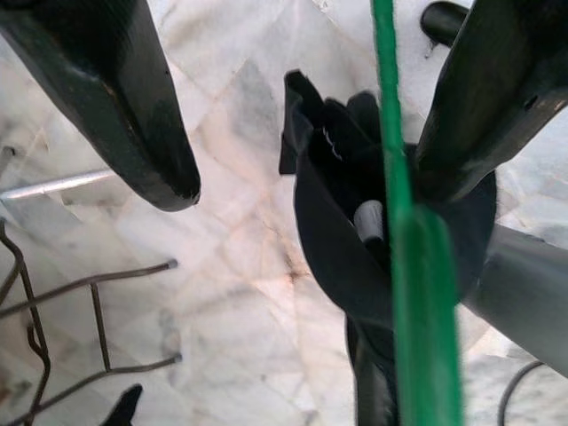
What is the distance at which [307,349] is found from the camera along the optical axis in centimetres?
109.3

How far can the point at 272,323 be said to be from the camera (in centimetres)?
107.4

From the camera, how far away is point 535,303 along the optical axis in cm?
25.3

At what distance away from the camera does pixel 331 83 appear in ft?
2.518

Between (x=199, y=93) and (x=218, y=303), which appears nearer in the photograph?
(x=199, y=93)

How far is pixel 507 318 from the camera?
0.899ft

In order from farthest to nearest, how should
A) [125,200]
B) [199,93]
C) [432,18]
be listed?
[125,200] > [199,93] > [432,18]

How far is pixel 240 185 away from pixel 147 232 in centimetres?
33.1

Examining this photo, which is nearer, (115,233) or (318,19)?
(318,19)

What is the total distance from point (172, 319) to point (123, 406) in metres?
0.458

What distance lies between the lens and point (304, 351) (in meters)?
1.097

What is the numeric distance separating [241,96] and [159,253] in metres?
0.522

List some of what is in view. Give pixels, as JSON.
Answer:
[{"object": "green bar", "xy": [395, 177]}]

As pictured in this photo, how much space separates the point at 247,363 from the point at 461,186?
46.87 inches

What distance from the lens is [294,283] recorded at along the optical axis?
3.282 ft

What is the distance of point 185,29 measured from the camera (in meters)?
0.779

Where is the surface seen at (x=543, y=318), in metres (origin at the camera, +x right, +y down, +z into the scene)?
(0.182, 0.069, 0.247)

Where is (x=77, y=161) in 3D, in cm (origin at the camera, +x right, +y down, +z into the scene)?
(-57.2, -16.2, 97.3)
